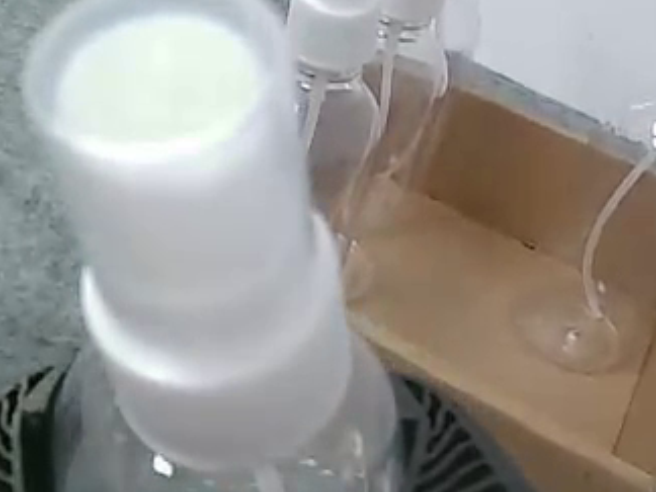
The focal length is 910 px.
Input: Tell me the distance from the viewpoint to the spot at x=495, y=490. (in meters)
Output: 0.103 m
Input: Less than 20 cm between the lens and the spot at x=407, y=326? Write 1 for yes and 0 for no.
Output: 0
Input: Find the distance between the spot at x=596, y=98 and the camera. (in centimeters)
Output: 53.0 cm
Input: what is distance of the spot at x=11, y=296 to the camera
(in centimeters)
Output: 30.1 cm
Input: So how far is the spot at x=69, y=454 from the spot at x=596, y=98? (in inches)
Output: 18.5 in
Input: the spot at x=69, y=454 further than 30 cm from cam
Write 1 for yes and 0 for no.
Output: 0
